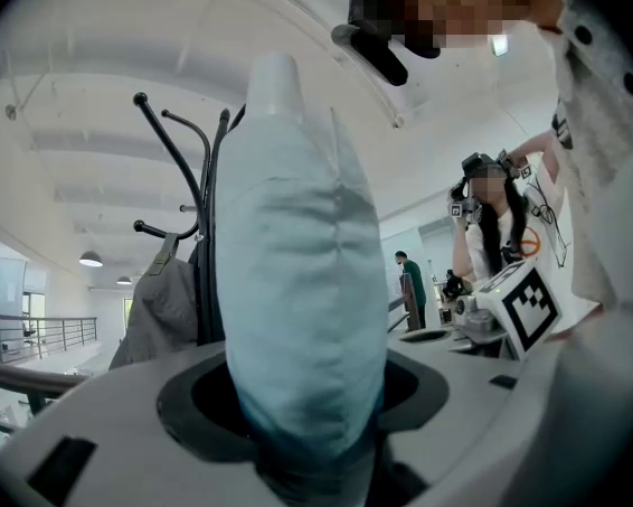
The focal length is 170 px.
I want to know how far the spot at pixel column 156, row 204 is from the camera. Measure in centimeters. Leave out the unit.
281.4
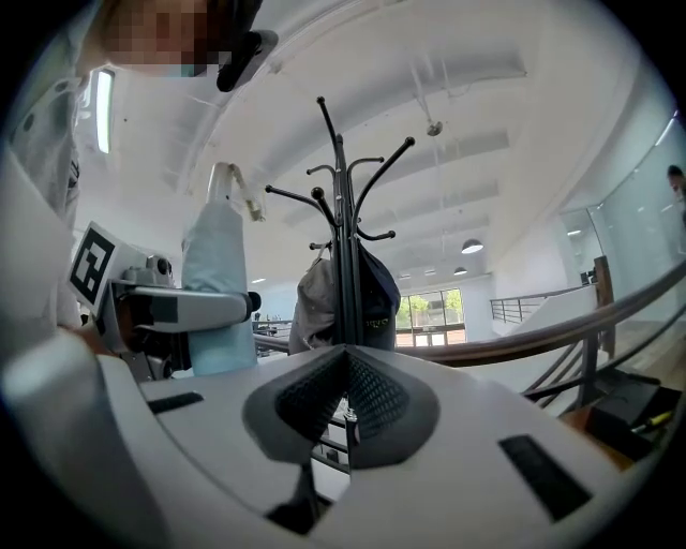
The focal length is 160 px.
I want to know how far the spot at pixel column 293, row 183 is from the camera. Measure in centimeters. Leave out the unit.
305.3
